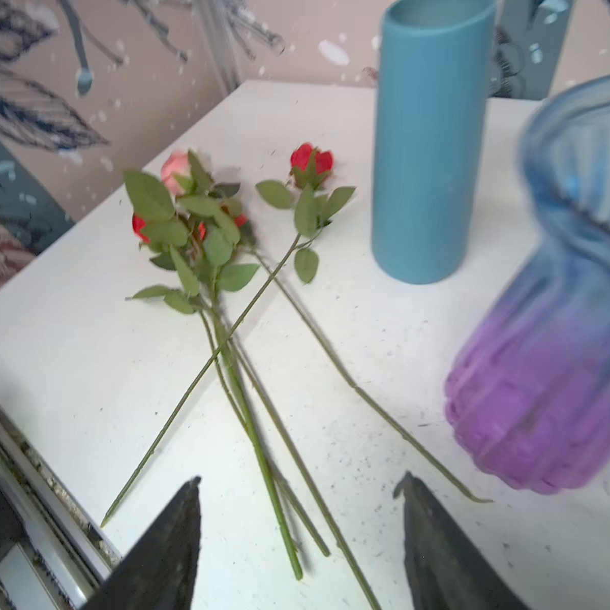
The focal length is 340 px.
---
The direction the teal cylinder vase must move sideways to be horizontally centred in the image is left.
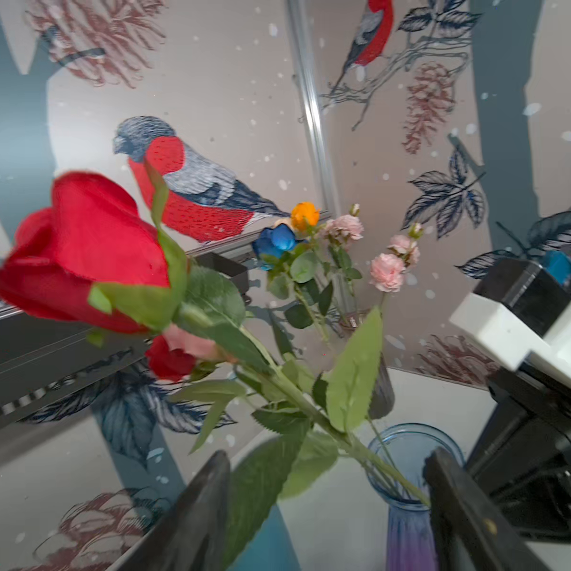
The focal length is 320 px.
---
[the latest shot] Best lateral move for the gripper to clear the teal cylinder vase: left.
